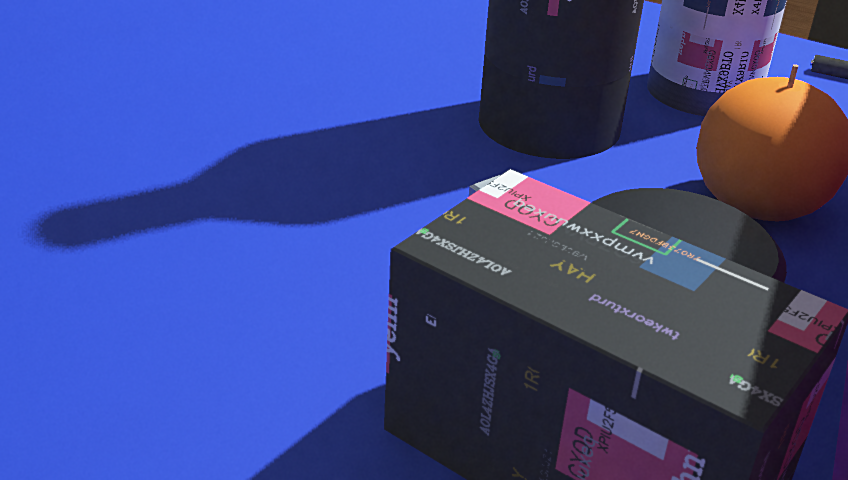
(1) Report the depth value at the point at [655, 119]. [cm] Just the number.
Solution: 56.1
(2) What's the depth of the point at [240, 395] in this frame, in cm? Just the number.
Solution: 36.6
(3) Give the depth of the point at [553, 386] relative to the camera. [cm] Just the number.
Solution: 29.4
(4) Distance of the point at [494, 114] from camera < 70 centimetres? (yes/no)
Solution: yes
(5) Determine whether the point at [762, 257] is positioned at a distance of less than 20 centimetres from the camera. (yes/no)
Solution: no
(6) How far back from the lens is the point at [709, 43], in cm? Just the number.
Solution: 54.5
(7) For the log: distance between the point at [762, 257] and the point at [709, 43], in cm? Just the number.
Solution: 19.0
